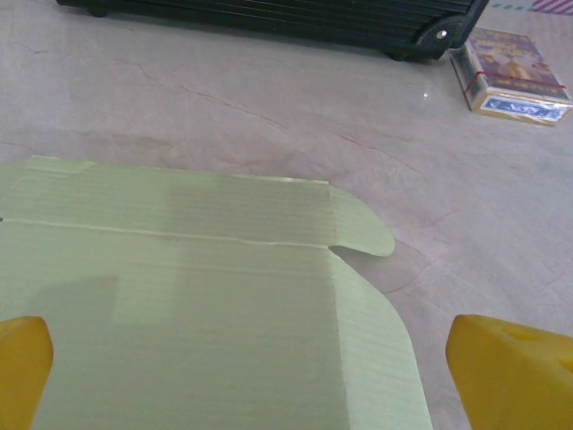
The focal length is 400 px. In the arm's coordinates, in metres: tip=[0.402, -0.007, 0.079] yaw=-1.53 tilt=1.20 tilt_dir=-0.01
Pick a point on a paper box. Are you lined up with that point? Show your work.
Paper box: at (197, 303)
Where the gripper would land if it went straight down: (226, 406)
Gap right in the image ~ -0.013 m
Gap up in the image ~ 0.037 m
Image right, in the arm's axes = (cos(yaw), sin(yaw)) = (cos(-1.53), sin(-1.53)) = (0.041, -0.999)
Image up, in the arm's axes = (-sin(yaw), cos(yaw)) = (0.999, 0.041)
Move = gap right * image right + gap up * image up = -0.013 * (0.041, -0.999) + 0.037 * (0.999, 0.041) = (0.036, 0.015) m
Target = tip + move = (0.402, -0.007) + (0.036, 0.015) = (0.438, 0.008) m
Length of the move = sqrt(0.036**2 + 0.015**2) = 0.039 m
Lined up (within 0.02 m)? 0.039 >= 0.02, so no
